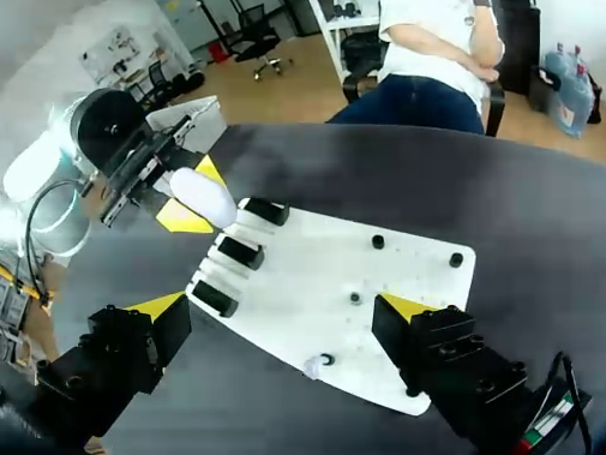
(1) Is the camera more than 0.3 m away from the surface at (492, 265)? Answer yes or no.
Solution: No
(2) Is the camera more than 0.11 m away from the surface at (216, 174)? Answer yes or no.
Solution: Yes
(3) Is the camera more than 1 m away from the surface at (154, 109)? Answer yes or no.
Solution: Yes
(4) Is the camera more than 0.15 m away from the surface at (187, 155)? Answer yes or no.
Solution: Yes
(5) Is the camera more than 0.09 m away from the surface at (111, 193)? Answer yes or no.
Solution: Yes
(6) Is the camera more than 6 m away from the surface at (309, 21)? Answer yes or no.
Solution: No
